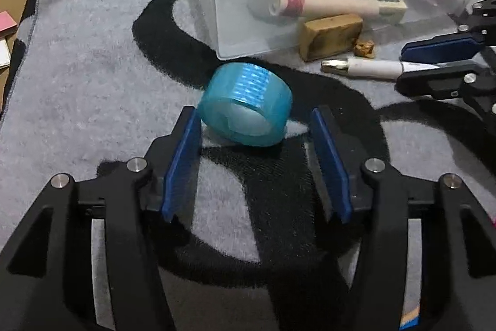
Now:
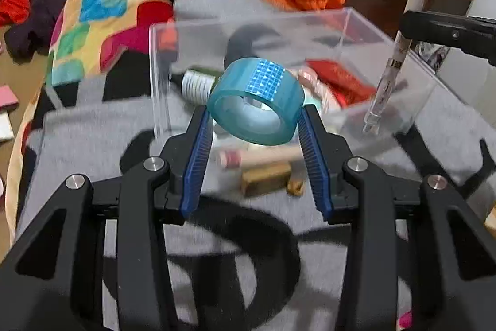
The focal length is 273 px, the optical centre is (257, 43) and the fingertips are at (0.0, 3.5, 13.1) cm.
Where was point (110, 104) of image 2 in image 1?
out of view
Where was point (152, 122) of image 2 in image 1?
out of view
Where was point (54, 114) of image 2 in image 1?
out of view
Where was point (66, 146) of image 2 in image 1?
[63, 22]
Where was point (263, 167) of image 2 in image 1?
[330, 16]
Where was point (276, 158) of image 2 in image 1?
[344, 8]
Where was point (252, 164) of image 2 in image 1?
[317, 11]
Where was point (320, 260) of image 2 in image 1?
[409, 143]
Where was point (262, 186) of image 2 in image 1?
[329, 43]
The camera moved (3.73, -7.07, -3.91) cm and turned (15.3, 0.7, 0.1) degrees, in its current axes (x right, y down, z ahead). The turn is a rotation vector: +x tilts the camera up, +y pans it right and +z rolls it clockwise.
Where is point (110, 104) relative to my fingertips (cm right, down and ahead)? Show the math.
Same point in image 1: out of view, so can't triangulate
Depth ≈ 25.2 cm
Right of the camera ≈ -15.4 cm
Down from the camera ≈ 6.4 cm
From the fingertips = (right, down, depth) - fingertips = (-15.4, 6.4, 25.2) - (0.0, 3.5, 13.1) = (-15.4, 2.9, 12.1) cm
Would closing now pinch that exact spot? no
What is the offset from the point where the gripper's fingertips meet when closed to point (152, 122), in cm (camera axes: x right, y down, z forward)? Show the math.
Same point in image 1: out of view, so can't triangulate
Depth ≈ 25.1 cm
Right of the camera ≈ -10.5 cm
Down from the camera ≈ 7.9 cm
From the fingertips = (right, down, depth) - fingertips = (-10.5, 7.9, 25.1) - (0.0, 3.5, 13.1) = (-10.5, 4.4, 12.0) cm
Would closing now pinch that exact spot? no
